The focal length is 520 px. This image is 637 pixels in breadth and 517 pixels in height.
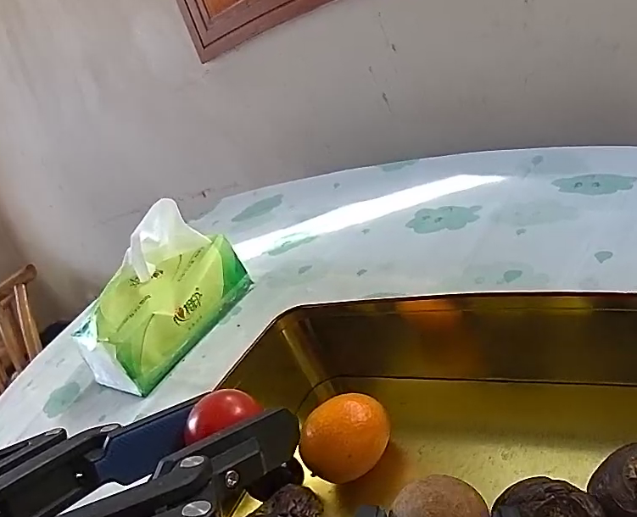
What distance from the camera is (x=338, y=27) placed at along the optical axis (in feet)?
2.23

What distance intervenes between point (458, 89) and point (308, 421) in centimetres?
52.4

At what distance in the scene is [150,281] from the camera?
383mm

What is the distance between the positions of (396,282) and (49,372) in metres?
0.40

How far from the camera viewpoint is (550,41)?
1.671 feet

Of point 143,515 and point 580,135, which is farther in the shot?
point 580,135

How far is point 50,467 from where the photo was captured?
0.15 metres

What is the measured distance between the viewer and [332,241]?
45.2 centimetres

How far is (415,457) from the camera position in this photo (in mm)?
206

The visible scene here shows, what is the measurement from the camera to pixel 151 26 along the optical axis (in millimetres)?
909

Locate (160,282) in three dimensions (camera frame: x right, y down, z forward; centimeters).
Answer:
(-11.9, 1.3, 38.3)

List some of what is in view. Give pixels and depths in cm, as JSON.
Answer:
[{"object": "tomato", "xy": [220, 412], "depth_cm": 16.5}]

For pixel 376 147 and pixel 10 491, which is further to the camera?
pixel 376 147

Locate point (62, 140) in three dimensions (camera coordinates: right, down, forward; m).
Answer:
(-0.767, -0.386, 1.403)

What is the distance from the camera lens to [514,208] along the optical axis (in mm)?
376

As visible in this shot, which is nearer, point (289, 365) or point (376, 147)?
point (289, 365)

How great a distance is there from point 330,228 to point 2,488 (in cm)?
38.2

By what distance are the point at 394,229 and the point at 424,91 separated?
306mm
